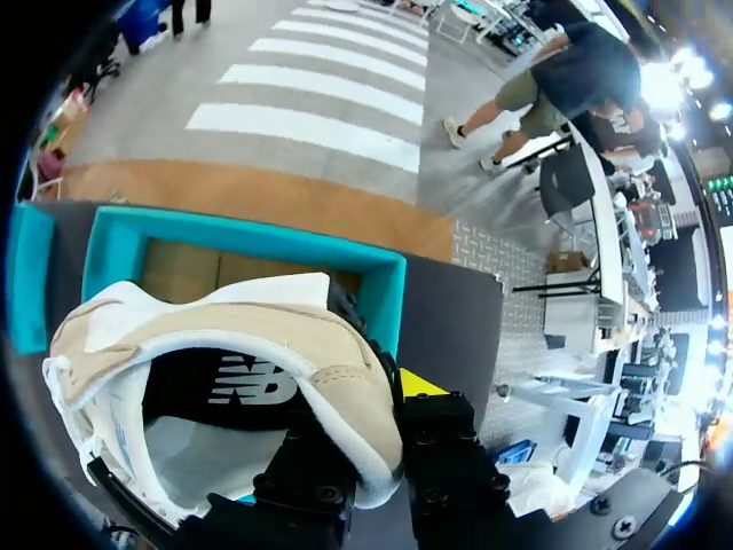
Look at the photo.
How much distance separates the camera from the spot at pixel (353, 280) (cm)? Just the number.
35.1
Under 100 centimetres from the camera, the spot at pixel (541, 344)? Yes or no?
no
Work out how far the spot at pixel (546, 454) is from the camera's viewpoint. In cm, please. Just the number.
184.4
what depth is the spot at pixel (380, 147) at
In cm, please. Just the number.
127.7
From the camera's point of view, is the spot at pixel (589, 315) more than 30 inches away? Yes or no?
yes
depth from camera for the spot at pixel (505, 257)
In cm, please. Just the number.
157.6
